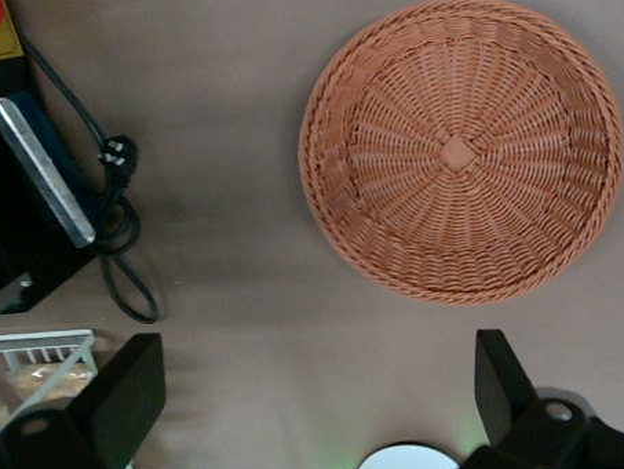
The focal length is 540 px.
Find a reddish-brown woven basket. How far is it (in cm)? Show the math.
Location: (462, 144)
Opposite edges: (300, 151), (623, 151)
Span in the image = 623 - 300 = 323 px
True span: about 28.9 cm
Distance from the camera = focal length * true span / span in the image = 540 * 28.9 / 323 = 48.3 cm
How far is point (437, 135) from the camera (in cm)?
52.2
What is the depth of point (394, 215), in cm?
55.3
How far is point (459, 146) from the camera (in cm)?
52.2
